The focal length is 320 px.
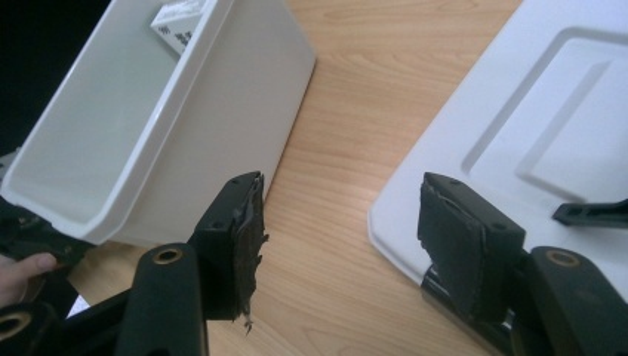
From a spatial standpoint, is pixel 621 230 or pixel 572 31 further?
pixel 572 31

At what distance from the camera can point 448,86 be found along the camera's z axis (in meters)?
0.245

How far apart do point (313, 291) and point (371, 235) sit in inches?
2.58

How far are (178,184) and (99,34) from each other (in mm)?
203

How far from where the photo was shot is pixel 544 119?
0.180 meters

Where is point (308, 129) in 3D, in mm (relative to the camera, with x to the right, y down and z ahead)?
(-4, -44, 295)

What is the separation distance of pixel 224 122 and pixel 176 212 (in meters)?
0.070

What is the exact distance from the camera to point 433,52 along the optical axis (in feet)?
0.867

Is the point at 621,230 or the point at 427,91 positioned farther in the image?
the point at 427,91

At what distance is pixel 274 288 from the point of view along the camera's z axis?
9.79 inches

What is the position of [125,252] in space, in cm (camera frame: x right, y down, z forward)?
(-20.7, 8.3, 35.2)

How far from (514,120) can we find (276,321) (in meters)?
0.208

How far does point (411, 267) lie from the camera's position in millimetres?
183

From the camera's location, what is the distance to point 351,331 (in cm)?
21.1

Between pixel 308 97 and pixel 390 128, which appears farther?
pixel 308 97

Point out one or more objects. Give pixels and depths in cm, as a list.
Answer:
- bin (215,126): 22.1 cm
- lid (519,117): 18.8 cm
- black clip (591,214): 13.8 cm

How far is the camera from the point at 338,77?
30.4 cm

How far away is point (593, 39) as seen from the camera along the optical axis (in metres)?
0.185
